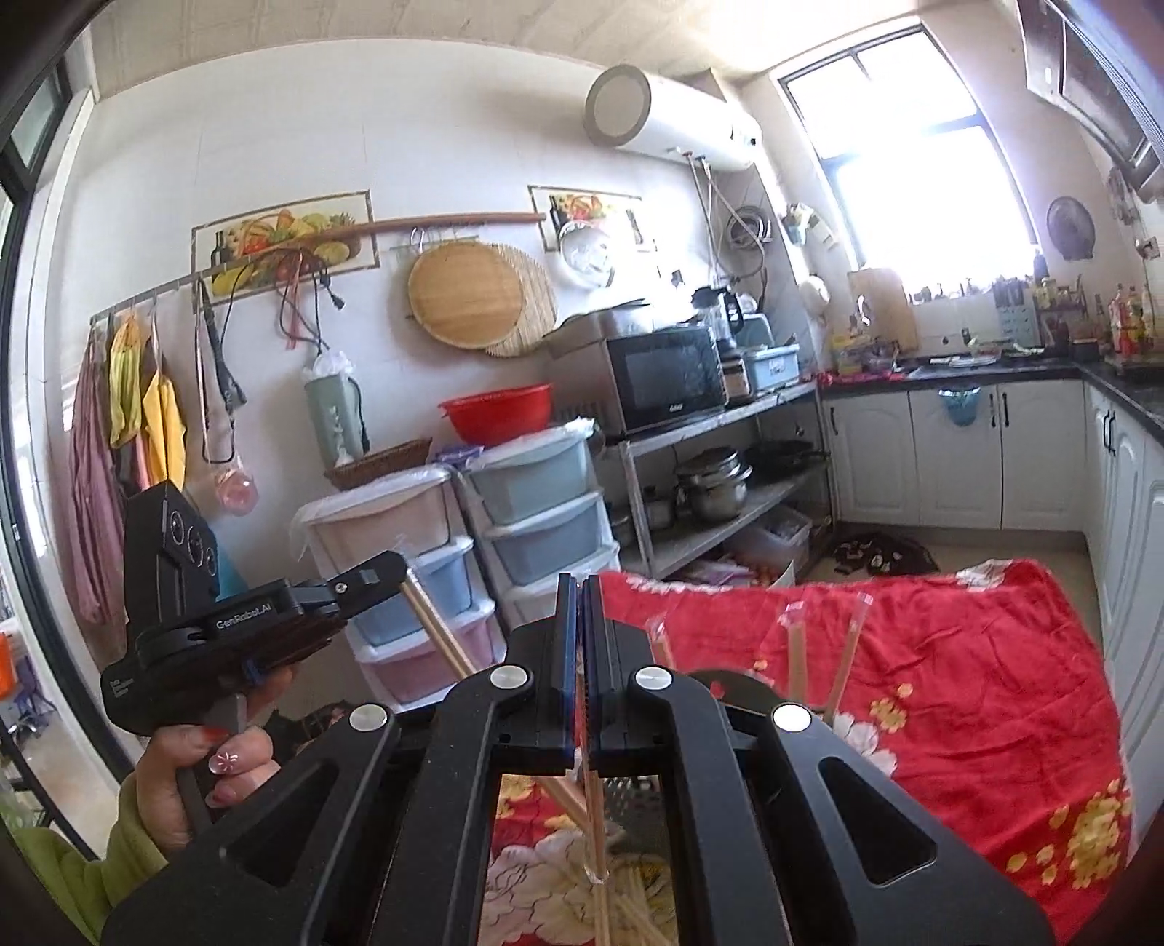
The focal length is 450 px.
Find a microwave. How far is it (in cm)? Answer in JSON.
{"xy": [632, 382], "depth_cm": 116.3}
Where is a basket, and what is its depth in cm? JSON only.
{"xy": [409, 455], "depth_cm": 94.4}
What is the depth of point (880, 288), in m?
1.717
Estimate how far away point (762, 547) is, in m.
1.497
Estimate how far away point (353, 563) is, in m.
0.845
